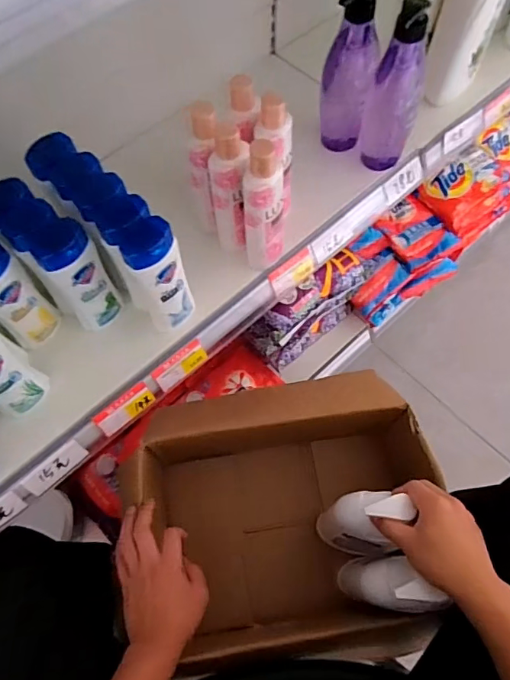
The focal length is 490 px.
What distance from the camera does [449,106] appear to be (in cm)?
74.6

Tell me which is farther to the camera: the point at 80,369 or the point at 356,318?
the point at 356,318

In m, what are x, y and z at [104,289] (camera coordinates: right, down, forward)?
(-0.165, -0.056, 0.535)

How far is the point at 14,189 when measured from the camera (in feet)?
1.582

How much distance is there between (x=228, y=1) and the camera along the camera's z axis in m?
0.653

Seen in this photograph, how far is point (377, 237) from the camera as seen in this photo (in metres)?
1.066

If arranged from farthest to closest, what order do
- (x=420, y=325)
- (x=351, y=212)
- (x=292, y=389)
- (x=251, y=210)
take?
(x=420, y=325), (x=292, y=389), (x=351, y=212), (x=251, y=210)

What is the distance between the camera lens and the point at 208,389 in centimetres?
99.3

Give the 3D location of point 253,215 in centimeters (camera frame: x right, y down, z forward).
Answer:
(-0.2, -13.5, 52.4)

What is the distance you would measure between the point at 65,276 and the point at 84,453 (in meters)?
0.207

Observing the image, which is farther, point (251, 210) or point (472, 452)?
point (472, 452)

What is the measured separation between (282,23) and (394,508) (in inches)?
28.04

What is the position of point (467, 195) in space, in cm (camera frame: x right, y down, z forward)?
(46.9, -31.7, 107.0)

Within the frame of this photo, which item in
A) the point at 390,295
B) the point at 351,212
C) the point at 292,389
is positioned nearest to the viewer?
the point at 351,212

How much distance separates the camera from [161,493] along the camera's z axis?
739 millimetres

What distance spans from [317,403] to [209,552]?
28.1 centimetres

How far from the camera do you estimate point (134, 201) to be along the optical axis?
0.475 meters

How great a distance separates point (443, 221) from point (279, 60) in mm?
514

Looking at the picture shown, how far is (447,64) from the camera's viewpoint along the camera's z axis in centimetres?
66.1

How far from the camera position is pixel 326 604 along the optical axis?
701mm

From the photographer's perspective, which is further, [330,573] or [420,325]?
[420,325]

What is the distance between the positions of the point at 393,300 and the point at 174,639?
2.554 feet

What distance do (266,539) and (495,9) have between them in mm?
788
